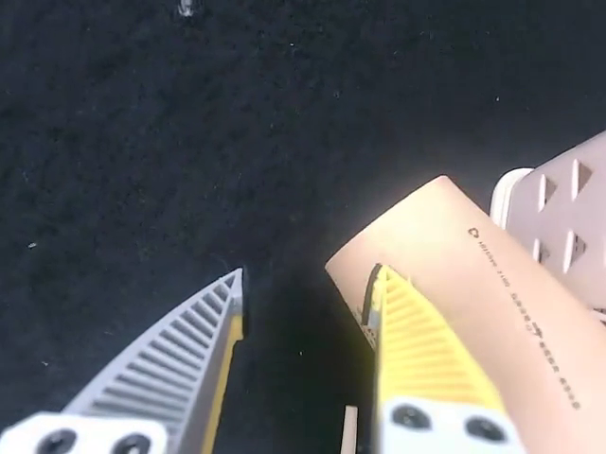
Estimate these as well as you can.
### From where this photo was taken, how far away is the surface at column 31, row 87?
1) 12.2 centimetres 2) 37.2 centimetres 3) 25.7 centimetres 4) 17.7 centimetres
4)

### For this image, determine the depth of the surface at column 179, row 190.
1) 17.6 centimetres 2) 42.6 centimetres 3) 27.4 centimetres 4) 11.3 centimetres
1)

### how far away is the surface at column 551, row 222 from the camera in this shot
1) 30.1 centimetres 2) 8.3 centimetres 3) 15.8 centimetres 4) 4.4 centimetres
3)

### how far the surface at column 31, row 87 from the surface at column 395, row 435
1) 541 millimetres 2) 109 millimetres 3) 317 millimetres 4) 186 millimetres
4)

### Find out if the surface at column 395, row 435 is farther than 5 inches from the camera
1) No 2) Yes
1)

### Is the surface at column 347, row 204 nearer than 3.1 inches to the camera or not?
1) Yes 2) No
2)

